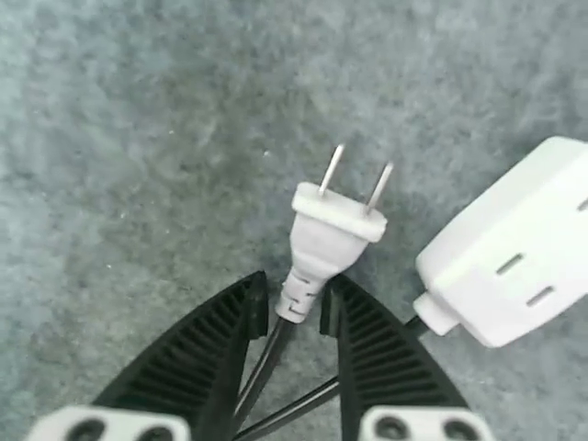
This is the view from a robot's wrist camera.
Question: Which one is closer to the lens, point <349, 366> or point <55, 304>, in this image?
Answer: Pretty sure it's point <349, 366>.

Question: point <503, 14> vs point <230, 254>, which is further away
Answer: Point <230, 254> is the more distant one.

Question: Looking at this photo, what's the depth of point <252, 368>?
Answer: It's about 13.1 cm away.

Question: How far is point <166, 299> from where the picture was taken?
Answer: Somewhere near 12.5 cm.

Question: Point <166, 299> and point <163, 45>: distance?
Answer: Best guess: 7.1 cm.

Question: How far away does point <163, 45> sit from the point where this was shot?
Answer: I'd estimate 10.4 cm.

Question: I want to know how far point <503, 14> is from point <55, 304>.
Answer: It comes to 14.6 cm.

